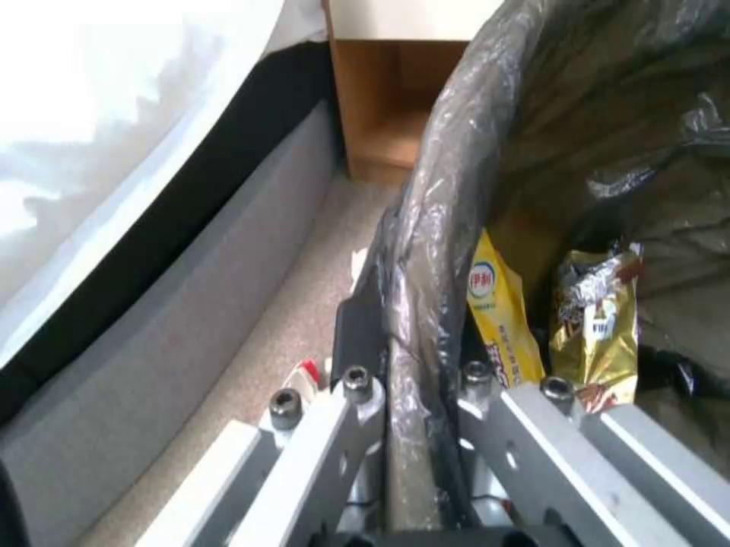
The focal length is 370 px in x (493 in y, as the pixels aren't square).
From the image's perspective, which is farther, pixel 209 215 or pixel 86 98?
pixel 209 215

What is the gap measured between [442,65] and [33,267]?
976 mm

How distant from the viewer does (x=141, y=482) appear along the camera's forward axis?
633mm

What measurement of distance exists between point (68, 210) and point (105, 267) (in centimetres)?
8.7

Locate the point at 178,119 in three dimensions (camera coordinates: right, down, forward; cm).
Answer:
(-26.4, -16.9, 53.1)

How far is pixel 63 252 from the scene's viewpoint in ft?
1.50

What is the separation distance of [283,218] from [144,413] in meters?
0.38

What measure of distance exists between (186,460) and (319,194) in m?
0.52

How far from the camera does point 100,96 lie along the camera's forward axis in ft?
1.51

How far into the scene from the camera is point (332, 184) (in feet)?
3.35

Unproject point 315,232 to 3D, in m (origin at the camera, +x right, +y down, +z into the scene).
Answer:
(-0.119, -0.084, 0.921)

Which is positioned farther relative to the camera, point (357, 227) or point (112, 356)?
point (357, 227)

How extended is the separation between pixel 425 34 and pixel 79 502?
2.741 ft

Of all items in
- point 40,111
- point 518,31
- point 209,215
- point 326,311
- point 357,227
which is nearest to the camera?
point 518,31

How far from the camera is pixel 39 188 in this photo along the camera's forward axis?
0.43 m

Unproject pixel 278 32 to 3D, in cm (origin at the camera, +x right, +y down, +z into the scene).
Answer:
(-15.4, -33.2, 67.3)

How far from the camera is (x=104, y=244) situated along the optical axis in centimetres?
48.3

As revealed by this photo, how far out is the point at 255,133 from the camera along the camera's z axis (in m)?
0.71

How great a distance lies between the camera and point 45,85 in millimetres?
422

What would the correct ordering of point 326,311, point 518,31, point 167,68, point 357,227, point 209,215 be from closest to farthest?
point 518,31 → point 167,68 → point 209,215 → point 326,311 → point 357,227

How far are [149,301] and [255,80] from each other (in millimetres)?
338

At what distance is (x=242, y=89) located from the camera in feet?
2.13
